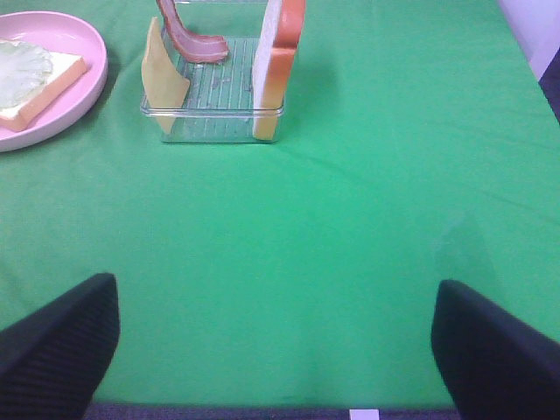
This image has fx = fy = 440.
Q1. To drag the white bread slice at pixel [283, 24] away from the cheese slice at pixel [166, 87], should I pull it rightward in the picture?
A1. yes

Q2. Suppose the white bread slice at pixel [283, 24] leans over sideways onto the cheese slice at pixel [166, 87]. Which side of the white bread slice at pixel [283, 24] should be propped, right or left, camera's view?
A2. left

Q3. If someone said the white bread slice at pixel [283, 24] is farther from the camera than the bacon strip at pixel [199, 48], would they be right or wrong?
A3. wrong

